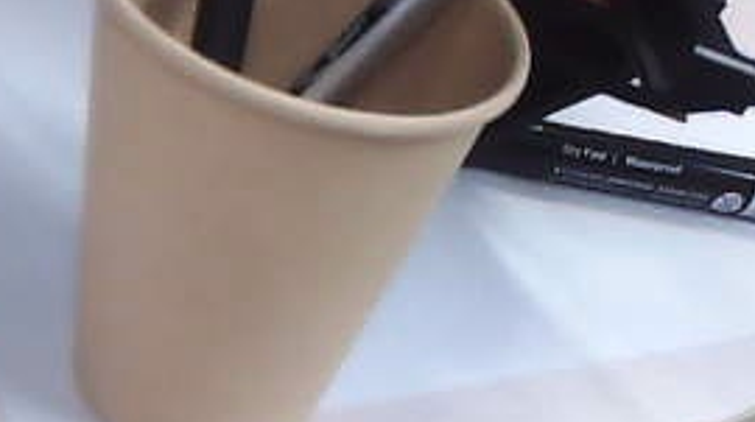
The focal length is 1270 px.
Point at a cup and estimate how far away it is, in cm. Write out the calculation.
Position in the image: (253, 216)
Opposite edges: (87, 167), (450, 177)
Size in pixels = sqrt((450 - 87)**2 + (177 - 167)**2) = 363 px
Physical size ~ 6.0 cm
Depth = focal length * physical size / size in pixels = 1270 * 6.0 / 363 = 21.0 cm
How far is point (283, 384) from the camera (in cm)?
23.4
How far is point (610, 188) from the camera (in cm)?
36.4
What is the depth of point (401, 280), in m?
0.312
